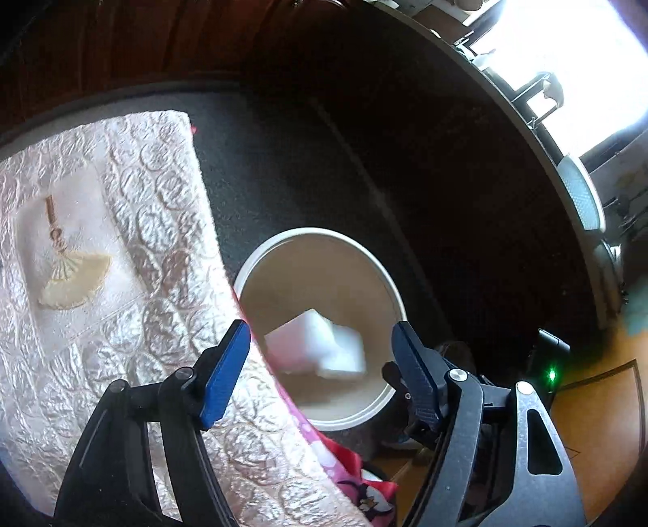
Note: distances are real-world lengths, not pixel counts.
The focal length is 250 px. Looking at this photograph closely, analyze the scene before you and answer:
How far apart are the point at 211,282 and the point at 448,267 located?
1.062 meters

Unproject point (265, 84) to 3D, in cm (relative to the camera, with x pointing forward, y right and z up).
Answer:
(111.0, -30.9, 101.0)

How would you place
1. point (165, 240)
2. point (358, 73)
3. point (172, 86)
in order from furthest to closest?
point (358, 73), point (172, 86), point (165, 240)

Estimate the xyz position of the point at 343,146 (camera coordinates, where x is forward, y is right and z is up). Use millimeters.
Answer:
(1249, 122, 643)

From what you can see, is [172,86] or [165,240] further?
[172,86]

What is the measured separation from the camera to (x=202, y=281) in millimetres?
153

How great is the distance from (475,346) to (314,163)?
1.157 metres

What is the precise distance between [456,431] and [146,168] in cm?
25.1

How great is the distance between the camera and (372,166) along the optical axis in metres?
1.159

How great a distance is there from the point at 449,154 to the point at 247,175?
807mm

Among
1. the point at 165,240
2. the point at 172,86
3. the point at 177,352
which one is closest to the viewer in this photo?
the point at 177,352

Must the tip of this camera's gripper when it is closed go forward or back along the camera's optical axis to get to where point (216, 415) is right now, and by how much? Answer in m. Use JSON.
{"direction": "back", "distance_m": 0.061}

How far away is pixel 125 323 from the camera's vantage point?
0.122 meters

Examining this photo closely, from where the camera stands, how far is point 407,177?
1.031 meters

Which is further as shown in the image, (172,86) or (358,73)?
(358,73)

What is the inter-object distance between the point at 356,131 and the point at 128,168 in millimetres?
1221

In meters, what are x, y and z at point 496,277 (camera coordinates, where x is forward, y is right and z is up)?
(0.834, 0.712, -0.048)

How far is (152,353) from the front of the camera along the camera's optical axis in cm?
12.3

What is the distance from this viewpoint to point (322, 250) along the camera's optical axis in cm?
37.7

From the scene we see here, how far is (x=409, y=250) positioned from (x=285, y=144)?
2.524 ft

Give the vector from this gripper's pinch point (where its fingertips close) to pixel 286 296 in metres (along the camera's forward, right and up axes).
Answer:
(0.371, -0.070, -0.028)

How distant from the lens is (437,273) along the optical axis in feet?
3.464

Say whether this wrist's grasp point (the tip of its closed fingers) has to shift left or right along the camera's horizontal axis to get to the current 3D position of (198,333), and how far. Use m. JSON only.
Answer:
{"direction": "left", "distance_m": 0.077}

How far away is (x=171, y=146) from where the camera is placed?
184 millimetres

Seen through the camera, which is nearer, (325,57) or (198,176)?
(198,176)

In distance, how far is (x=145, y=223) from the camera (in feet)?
0.491

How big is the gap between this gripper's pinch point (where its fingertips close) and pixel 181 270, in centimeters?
10.0
